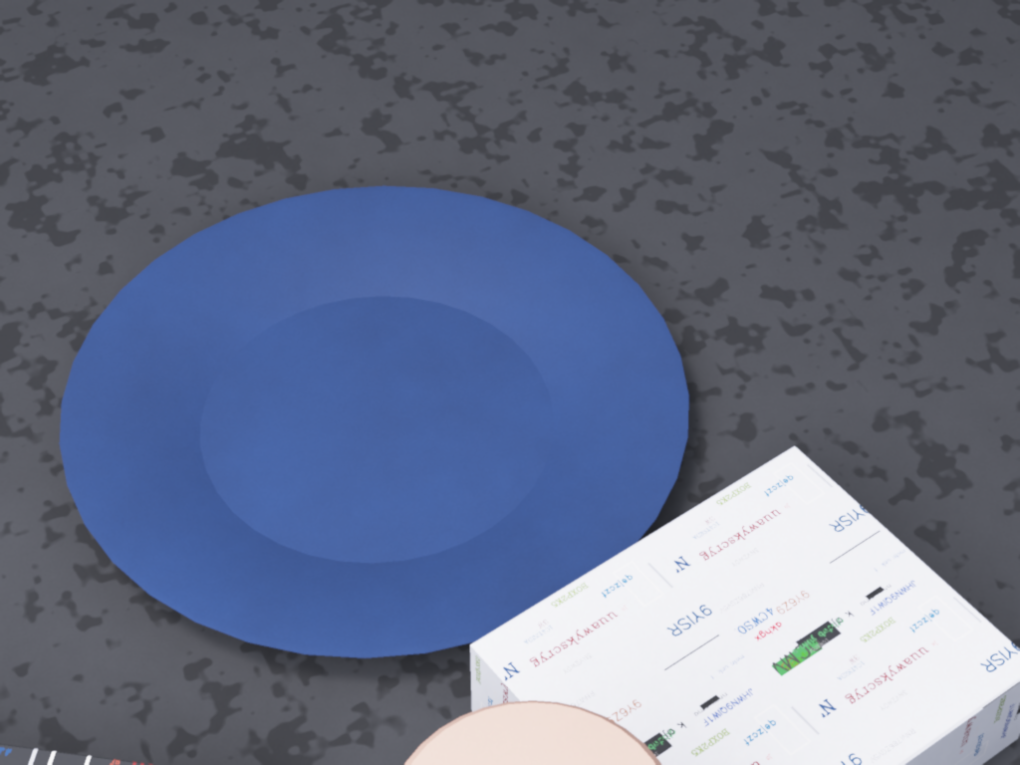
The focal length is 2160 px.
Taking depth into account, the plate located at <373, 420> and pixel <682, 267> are 13.1 centimeters apart.
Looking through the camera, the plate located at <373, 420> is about 71.4 centimeters away.
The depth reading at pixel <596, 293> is 74.0 centimeters.
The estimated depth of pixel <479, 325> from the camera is 74.3 centimeters.
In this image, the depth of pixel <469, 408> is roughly 71.7 centimeters.
